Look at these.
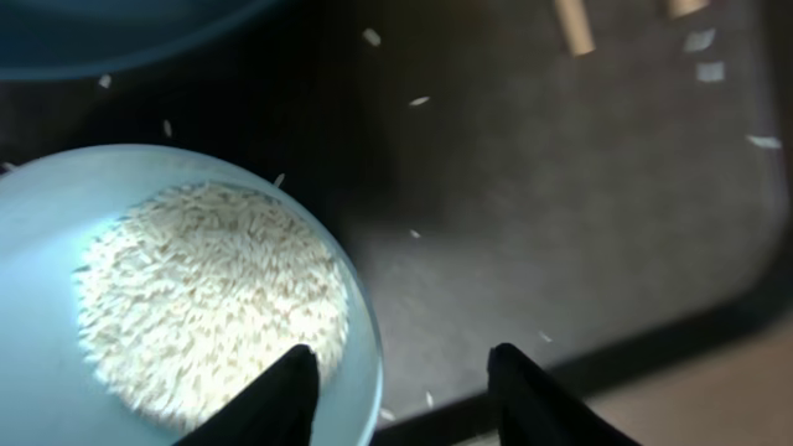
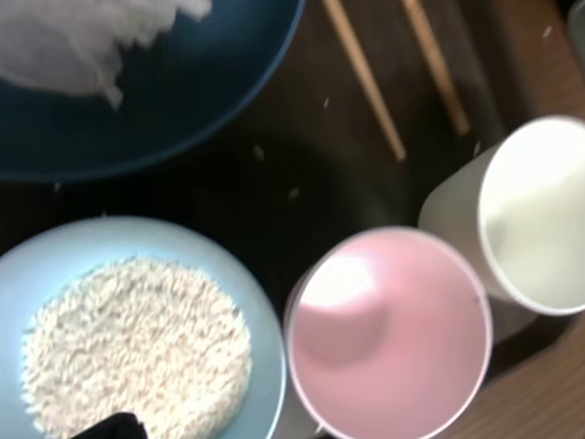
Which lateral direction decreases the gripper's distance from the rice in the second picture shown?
left
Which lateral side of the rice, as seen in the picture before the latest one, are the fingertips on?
right
